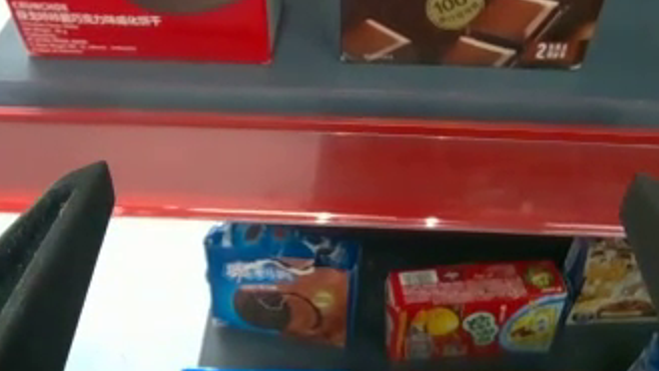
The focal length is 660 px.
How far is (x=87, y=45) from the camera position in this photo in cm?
26.0

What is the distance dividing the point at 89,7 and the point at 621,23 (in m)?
0.21

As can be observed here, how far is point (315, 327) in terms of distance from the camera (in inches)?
24.18

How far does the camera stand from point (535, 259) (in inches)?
23.26

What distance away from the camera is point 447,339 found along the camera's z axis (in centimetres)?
59.5

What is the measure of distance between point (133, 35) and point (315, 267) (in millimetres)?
353

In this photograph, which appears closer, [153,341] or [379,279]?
[379,279]

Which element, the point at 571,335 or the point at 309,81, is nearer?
the point at 309,81

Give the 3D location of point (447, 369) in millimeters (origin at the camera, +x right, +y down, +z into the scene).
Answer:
(110, 172, 604)

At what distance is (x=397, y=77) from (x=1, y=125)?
0.15 metres

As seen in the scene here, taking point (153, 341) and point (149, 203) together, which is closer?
point (149, 203)

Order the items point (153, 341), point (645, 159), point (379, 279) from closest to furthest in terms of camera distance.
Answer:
point (645, 159), point (379, 279), point (153, 341)

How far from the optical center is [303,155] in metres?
0.25

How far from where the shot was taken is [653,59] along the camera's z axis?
0.26 meters

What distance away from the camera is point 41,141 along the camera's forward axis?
253 mm

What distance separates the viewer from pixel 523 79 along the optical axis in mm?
252

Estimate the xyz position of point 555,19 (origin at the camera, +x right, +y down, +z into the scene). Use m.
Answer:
(0.081, -0.059, 0.239)

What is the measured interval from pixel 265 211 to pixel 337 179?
1.27 inches

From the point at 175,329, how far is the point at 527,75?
1.09 meters

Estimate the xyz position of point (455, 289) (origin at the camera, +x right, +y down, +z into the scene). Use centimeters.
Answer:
(11.0, 9.1, 56.8)

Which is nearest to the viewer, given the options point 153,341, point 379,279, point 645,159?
point 645,159

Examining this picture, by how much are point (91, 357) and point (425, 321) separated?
826 millimetres

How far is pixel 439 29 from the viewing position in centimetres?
24.6
